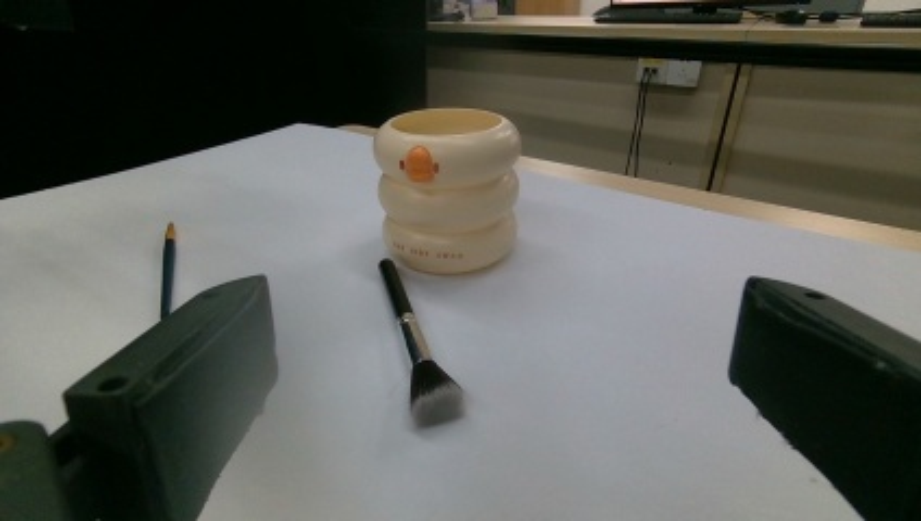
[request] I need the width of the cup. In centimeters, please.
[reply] 9.6
